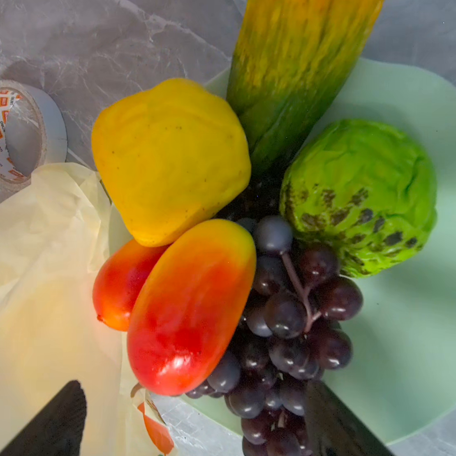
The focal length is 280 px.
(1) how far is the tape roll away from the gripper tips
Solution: The Euclidean distance from the gripper fingertips to the tape roll is 12.1 inches.
